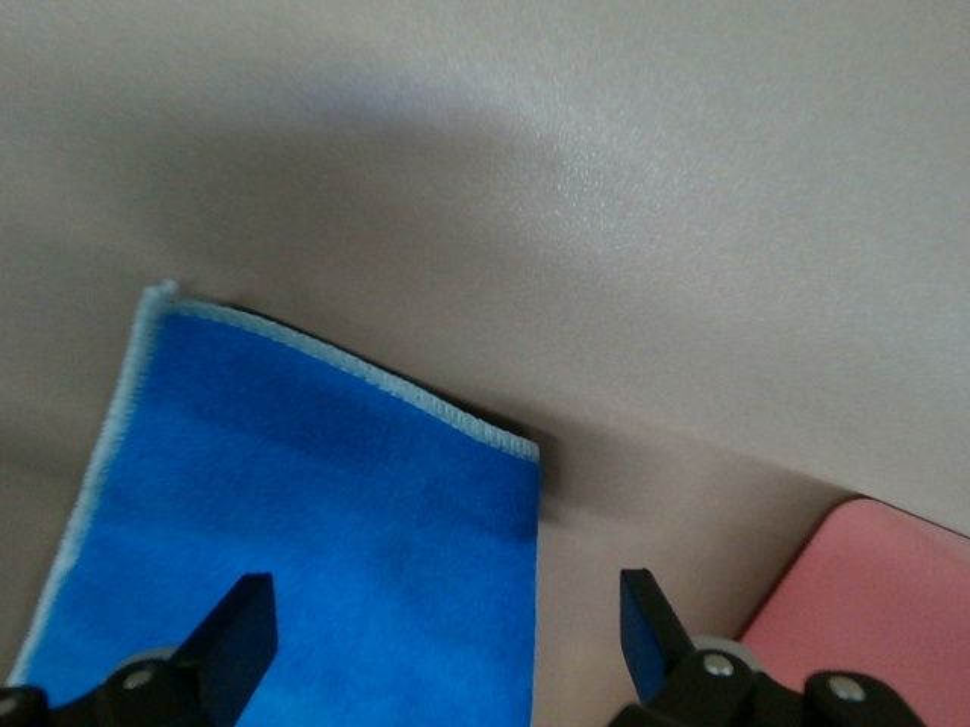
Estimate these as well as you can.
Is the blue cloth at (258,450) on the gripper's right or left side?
To grasp the blue cloth, the jaws have to slide left.
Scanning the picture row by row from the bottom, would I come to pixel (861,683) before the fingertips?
Yes.
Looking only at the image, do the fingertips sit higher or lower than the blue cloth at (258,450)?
The fingertips are lower in the image.
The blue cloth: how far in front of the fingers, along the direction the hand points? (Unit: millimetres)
Only counting the approach direction, the blue cloth is forward of the fingertip plane by 20 millimeters.
